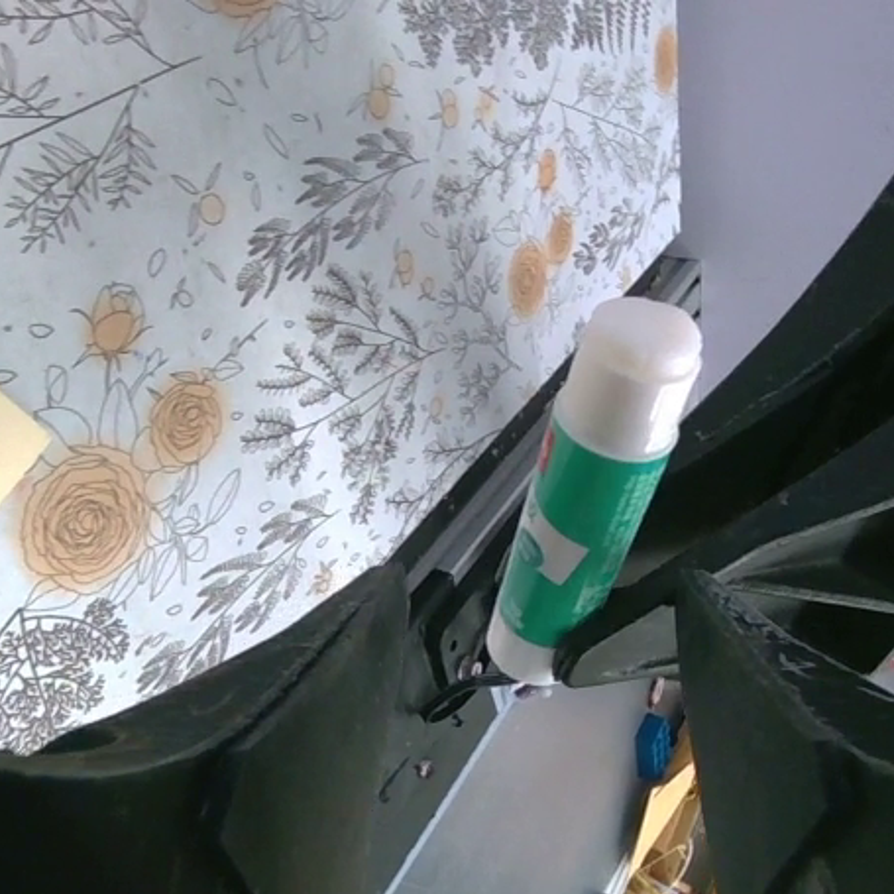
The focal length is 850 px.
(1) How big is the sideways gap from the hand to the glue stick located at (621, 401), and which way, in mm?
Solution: Approximately 13 mm to the right.
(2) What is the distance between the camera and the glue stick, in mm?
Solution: I'd say 119 mm.
